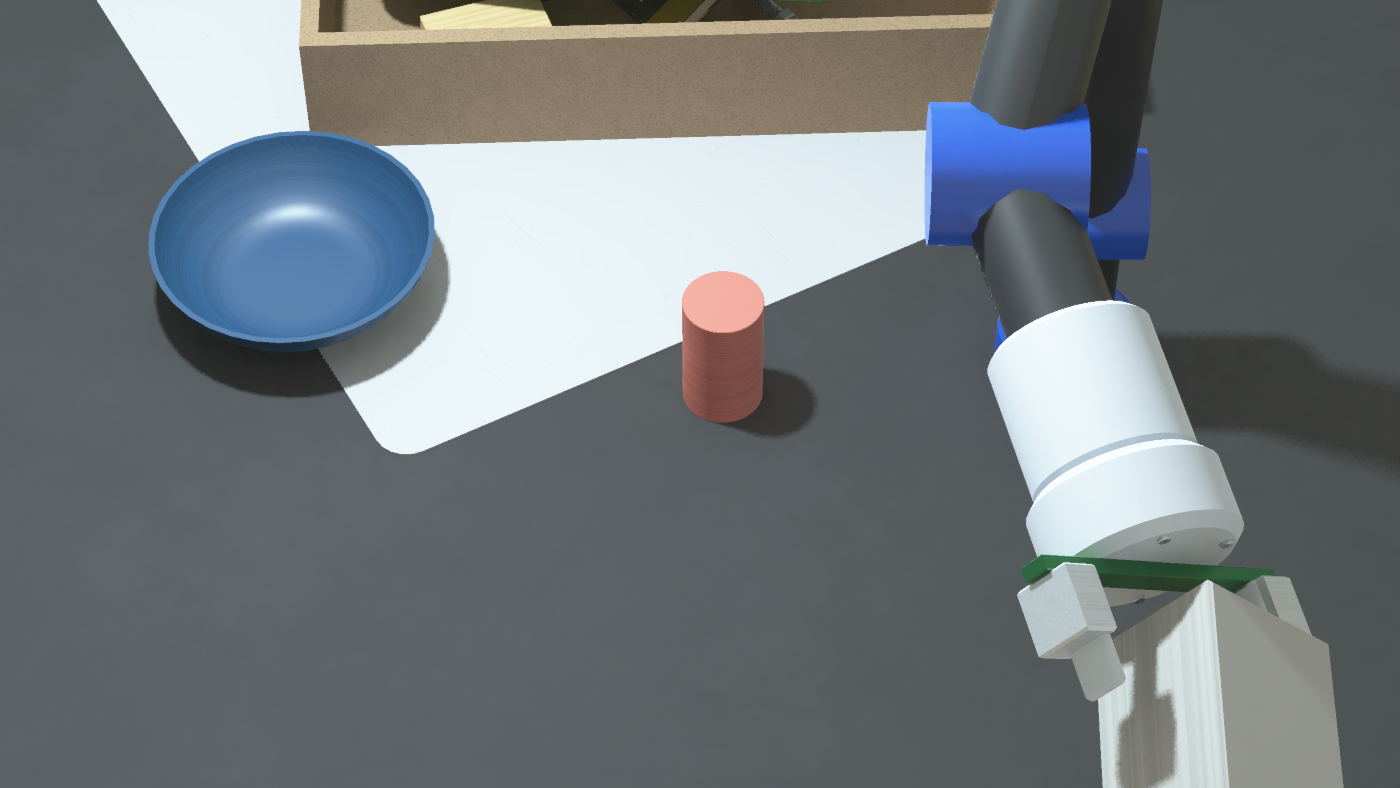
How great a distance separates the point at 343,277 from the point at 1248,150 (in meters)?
0.480

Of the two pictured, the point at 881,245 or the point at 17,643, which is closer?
the point at 17,643

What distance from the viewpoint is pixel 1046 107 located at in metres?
1.249

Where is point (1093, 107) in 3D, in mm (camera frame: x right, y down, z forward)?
(175, -128, 1529)

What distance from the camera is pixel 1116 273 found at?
1.652m

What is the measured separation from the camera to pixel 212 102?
1.832 metres

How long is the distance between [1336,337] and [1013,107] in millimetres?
527

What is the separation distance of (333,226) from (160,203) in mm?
91

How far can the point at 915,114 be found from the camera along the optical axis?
1809 mm

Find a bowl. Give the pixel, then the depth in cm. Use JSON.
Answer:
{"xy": [292, 240], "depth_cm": 176.4}

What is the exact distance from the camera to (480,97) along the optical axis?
178.7 cm

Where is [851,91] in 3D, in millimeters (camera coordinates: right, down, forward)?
(79, -158, 1793)

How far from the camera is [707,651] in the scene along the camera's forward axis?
1.605 meters

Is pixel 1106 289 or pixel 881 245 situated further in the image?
pixel 881 245

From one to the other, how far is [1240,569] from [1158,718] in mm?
90

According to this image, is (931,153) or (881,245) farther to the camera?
(881,245)

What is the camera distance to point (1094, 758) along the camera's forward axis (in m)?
1.567

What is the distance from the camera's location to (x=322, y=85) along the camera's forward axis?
177.5cm
